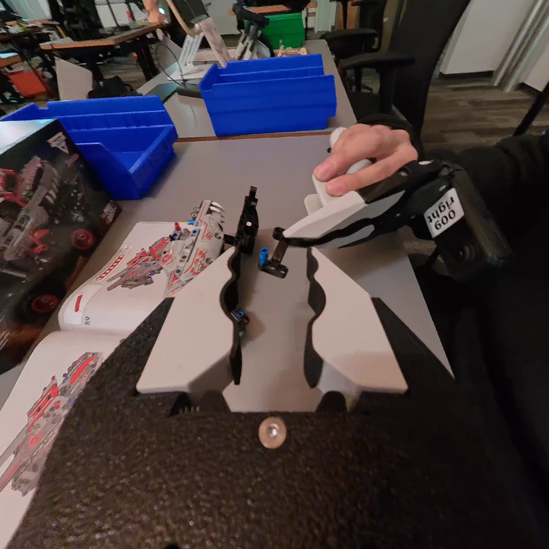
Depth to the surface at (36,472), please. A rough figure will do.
approx. 7 in
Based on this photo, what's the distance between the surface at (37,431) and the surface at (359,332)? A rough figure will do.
approx. 11 in
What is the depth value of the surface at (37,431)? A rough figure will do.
approx. 8 in
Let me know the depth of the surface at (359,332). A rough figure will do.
approx. 3 in
